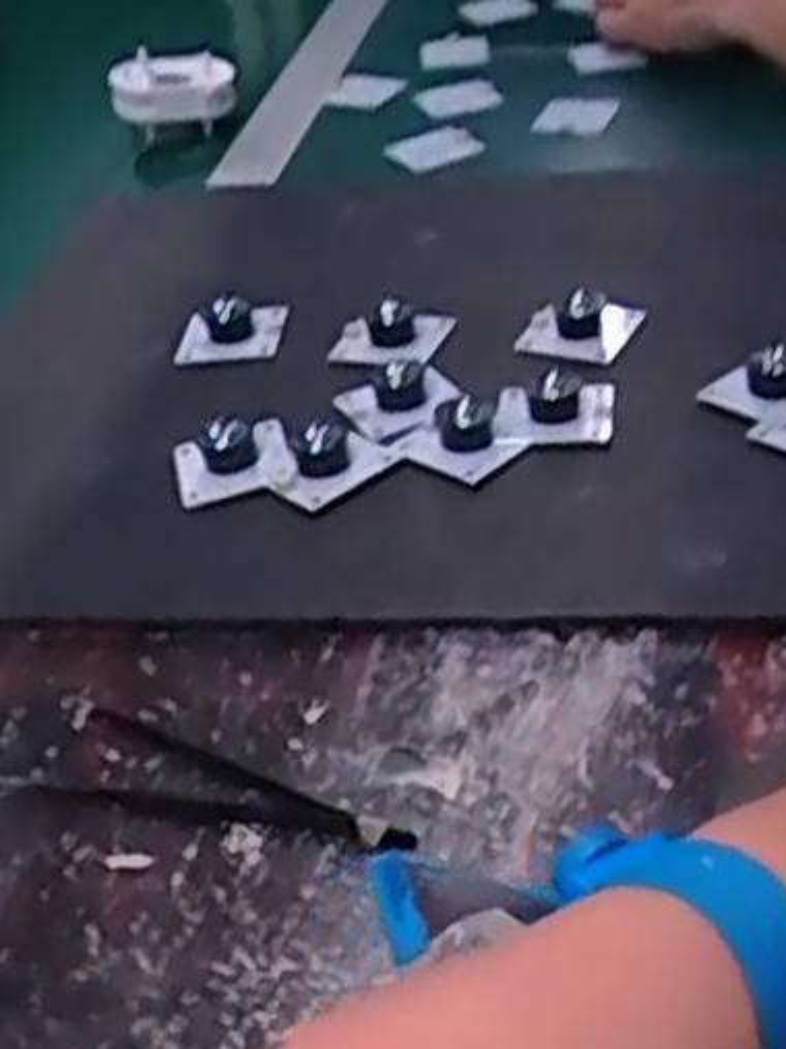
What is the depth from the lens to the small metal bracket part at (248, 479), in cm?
55.4
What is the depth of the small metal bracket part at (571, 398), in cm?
56.5
